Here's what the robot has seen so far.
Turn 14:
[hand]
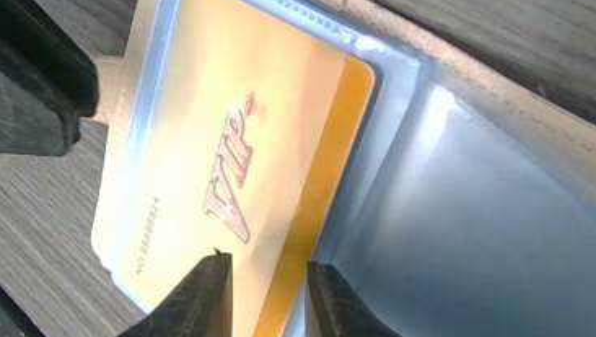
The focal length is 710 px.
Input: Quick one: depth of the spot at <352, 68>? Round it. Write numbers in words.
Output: five inches
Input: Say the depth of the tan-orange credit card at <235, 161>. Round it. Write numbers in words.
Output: six inches
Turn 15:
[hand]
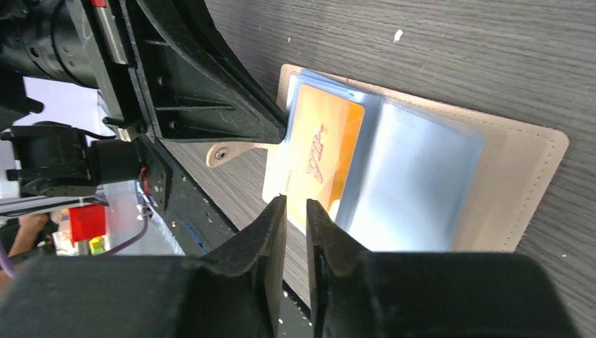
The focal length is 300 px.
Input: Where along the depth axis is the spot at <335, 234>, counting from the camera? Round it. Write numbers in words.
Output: four inches
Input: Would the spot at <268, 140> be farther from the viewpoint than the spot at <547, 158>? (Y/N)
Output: Y
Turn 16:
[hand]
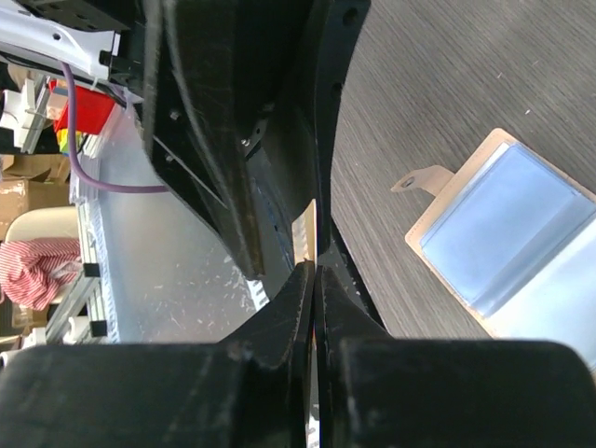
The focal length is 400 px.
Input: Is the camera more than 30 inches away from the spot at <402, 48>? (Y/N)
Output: N
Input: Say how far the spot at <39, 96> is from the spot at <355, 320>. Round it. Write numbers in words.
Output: fifty-four inches
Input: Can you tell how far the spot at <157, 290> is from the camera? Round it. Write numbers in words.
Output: twenty-three inches
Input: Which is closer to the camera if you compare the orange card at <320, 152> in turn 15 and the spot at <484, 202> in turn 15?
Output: the spot at <484, 202> in turn 15
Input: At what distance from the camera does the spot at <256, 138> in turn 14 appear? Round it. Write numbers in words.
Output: six inches
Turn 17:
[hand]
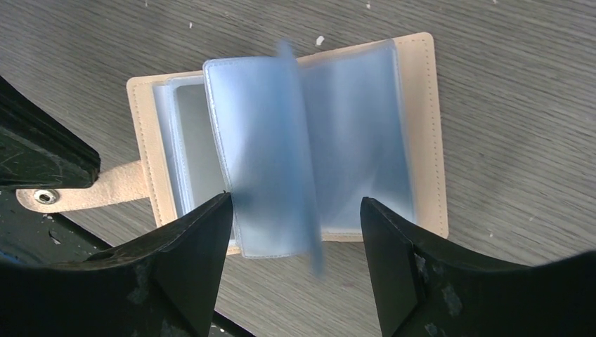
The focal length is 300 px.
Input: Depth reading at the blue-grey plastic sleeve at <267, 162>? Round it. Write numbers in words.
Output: six inches
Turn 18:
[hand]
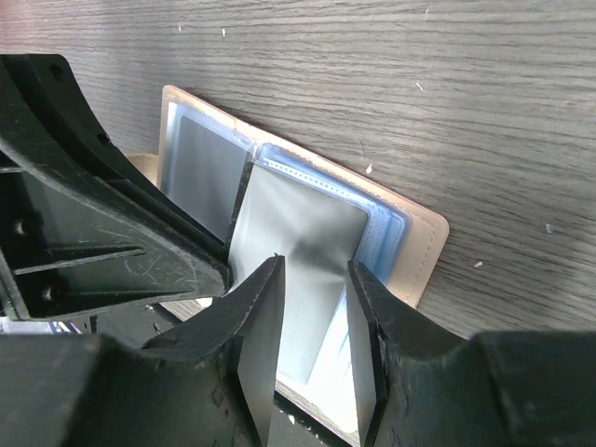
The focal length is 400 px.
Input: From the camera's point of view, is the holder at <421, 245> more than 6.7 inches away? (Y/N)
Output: N
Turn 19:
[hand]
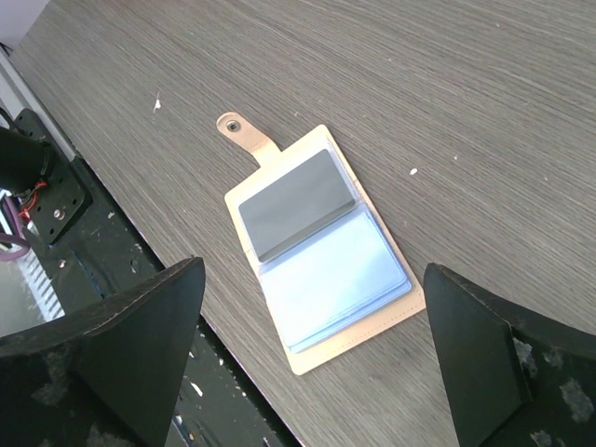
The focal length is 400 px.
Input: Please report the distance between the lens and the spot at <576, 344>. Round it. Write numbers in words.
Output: three inches
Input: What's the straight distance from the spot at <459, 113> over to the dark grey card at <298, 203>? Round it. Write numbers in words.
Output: five inches
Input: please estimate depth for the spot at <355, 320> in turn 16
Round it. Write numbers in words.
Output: three inches
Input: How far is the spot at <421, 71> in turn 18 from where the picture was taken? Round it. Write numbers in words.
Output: five inches
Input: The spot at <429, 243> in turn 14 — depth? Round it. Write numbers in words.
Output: five inches
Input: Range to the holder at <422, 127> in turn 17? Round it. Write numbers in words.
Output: six inches
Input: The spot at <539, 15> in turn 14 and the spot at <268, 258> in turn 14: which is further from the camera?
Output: the spot at <268, 258> in turn 14
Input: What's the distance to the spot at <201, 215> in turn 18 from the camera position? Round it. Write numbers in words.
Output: eight inches
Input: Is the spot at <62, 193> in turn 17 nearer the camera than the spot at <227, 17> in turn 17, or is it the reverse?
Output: the spot at <62, 193> in turn 17
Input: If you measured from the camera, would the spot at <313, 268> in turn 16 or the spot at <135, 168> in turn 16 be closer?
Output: the spot at <313, 268> in turn 16
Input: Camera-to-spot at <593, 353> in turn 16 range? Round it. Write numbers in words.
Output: eight inches
